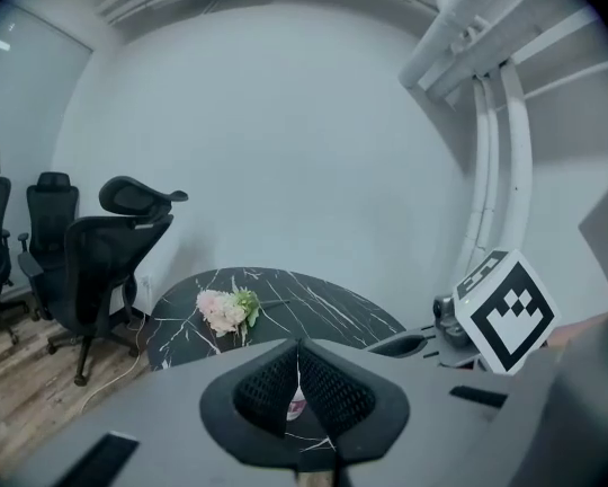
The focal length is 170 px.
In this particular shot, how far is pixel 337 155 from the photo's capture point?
2.819 feet

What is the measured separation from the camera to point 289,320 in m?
0.461

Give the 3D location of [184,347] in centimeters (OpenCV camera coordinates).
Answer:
(-23.3, 20.0, 25.2)

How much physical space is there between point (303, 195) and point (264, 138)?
389mm

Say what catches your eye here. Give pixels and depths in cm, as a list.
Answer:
- table [310, 299]: 63.5 cm

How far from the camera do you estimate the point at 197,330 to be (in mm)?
309

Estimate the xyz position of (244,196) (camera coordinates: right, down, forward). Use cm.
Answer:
(-31.6, -25.5, 87.7)

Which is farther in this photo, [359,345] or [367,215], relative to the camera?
[367,215]

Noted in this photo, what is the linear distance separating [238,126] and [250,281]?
0.849 meters

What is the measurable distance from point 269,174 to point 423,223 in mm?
928

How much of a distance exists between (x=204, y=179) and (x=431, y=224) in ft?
4.470

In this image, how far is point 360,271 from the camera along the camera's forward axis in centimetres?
93.1

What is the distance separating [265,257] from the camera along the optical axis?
915 mm

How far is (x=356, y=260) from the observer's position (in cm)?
92.4

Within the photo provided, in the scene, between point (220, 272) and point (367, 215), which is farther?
point (367, 215)

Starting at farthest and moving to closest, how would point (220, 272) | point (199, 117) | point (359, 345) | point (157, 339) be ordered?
point (199, 117) > point (220, 272) > point (359, 345) > point (157, 339)

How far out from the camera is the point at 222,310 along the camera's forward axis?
13.11 inches

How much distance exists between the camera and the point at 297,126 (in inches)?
33.01
